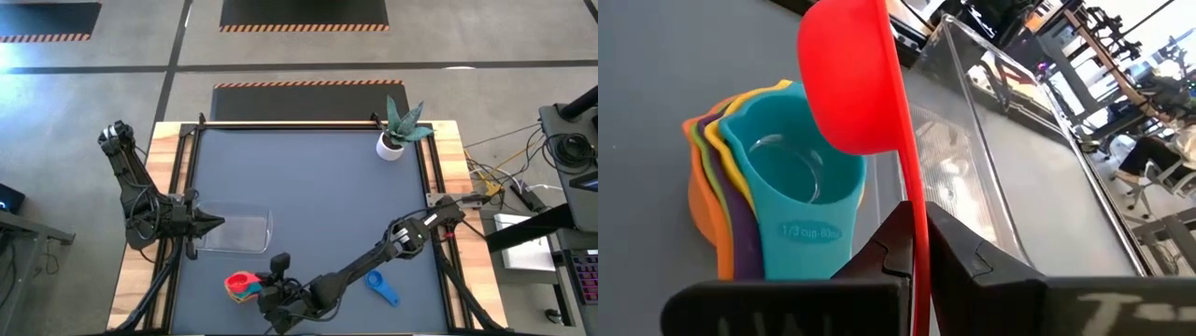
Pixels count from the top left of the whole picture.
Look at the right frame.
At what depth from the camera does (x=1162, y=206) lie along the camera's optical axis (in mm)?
3195

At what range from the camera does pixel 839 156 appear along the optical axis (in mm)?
171

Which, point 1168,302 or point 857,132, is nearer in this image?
point 1168,302

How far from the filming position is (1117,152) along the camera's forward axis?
344.6cm

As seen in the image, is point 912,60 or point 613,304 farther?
point 912,60

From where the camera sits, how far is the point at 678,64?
198 millimetres

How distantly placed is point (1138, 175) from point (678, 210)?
435.9 cm

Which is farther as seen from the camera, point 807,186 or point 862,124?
point 807,186

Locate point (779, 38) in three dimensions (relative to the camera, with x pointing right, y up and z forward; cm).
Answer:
(-10.3, 11.6, 26.9)

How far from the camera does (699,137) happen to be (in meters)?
0.121

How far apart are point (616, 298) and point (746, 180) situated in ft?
0.253

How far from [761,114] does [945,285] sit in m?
0.127

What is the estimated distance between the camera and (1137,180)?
3.443 m

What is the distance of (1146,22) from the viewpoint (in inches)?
121.13

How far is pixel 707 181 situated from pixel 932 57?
8.52 inches

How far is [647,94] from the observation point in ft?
0.578

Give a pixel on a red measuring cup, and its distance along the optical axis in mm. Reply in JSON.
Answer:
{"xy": [855, 75], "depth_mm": 91}

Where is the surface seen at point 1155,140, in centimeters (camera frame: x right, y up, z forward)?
(279.6, 31.0, 324.3)
